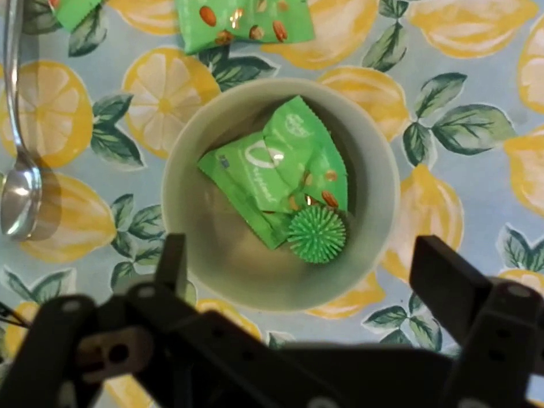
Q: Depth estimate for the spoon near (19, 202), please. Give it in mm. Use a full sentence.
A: Seen from the camera, the spoon near (19, 202) lies at a depth of 311 millimeters.
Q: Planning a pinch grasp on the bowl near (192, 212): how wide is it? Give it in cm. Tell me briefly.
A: The bowl near (192, 212) is roughly 14.3 centimeters across.
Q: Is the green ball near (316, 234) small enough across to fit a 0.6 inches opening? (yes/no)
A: no
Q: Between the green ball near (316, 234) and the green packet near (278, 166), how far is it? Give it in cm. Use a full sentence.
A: The segment joining the green packet near (278, 166) and the green ball near (316, 234) has a length of 5.2 centimeters.
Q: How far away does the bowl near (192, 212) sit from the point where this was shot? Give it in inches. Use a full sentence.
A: The z-distance from the camera to the bowl near (192, 212) is 11.6 inches.
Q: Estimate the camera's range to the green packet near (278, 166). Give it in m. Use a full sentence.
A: Seen from the camera, the green packet near (278, 166) lies at a depth of 0.280 meters.
